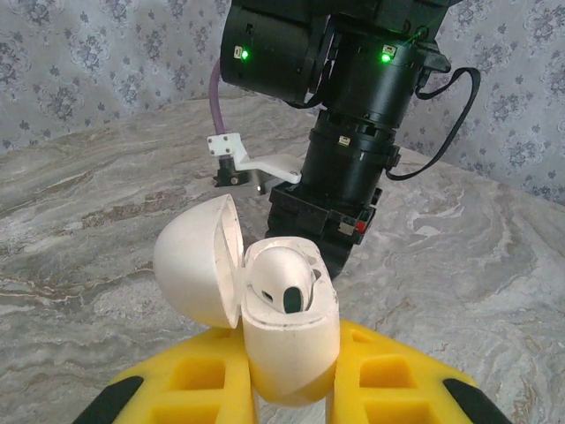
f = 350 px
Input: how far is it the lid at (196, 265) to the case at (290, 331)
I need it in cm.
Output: 2.1
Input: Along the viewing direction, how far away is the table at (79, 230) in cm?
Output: 35.1
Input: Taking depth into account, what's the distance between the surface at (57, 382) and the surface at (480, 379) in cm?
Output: 31.7
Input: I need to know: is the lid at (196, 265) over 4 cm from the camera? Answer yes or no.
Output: Yes.
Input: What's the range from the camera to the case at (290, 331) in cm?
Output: 6.2
